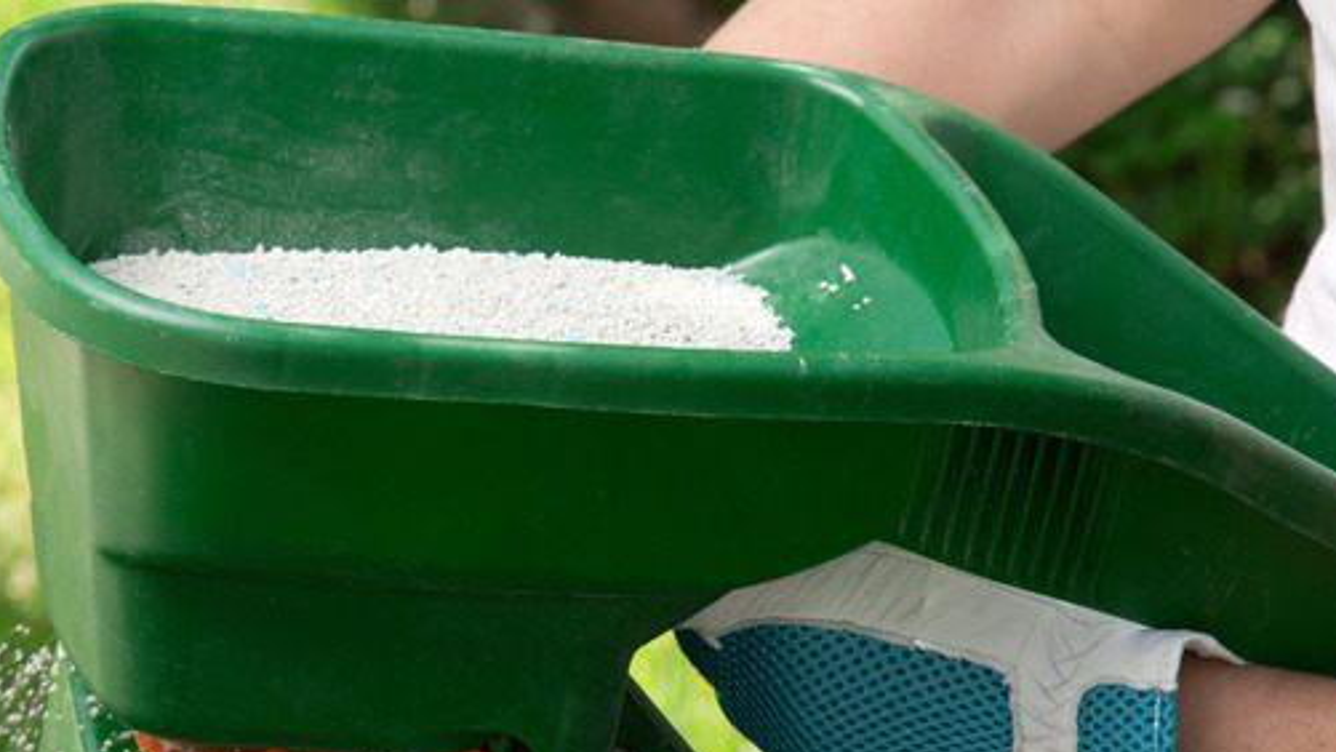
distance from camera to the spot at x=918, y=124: 0.775 metres.
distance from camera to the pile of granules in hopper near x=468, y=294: 0.750 metres.
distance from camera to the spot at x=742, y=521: 0.656 metres.
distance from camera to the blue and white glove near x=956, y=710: 0.723 metres.
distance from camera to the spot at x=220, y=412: 0.629 metres.
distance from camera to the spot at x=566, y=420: 0.636 metres.
